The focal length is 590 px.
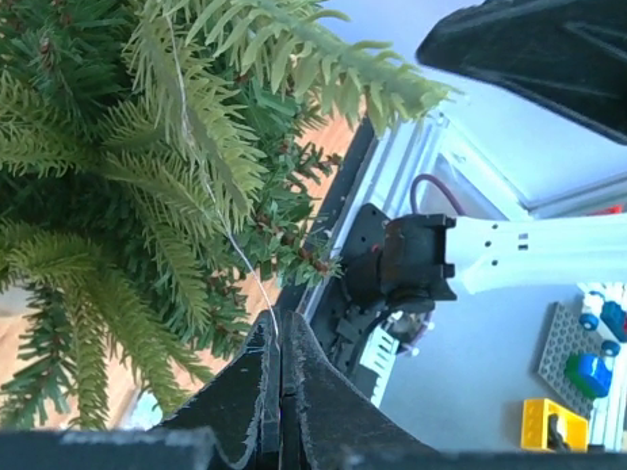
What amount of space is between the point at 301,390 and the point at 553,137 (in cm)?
81.0

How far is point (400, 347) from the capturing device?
26.99 inches

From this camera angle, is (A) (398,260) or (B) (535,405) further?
(B) (535,405)

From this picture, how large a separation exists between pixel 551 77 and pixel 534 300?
2.451ft

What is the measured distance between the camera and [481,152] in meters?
0.880

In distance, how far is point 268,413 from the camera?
8.3 centimetres

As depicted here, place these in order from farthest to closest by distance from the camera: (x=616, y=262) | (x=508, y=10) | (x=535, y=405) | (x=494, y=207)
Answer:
(x=494, y=207) → (x=535, y=405) → (x=616, y=262) → (x=508, y=10)

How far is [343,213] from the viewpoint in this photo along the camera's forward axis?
0.697 metres

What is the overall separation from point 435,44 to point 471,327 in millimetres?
655

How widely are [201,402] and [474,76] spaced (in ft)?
0.407

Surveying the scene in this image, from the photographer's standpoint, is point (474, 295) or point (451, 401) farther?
point (474, 295)

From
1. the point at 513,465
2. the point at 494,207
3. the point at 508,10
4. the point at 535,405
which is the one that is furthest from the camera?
the point at 494,207

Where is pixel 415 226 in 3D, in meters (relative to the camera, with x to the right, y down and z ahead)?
(0.096, -0.007, 0.565)

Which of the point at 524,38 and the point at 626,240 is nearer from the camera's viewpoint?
the point at 524,38

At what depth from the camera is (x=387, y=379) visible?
2.179ft

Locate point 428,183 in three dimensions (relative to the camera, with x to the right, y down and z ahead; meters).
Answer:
(0.153, -0.068, 0.793)

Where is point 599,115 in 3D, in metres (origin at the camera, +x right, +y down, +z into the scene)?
(0.087, -0.036, 0.183)

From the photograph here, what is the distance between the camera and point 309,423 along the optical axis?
0.257 ft

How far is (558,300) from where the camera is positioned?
89.8cm

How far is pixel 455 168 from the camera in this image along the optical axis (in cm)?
83.7

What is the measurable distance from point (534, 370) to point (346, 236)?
0.359 m

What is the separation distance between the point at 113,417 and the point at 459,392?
430 millimetres

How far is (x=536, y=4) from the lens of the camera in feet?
0.492
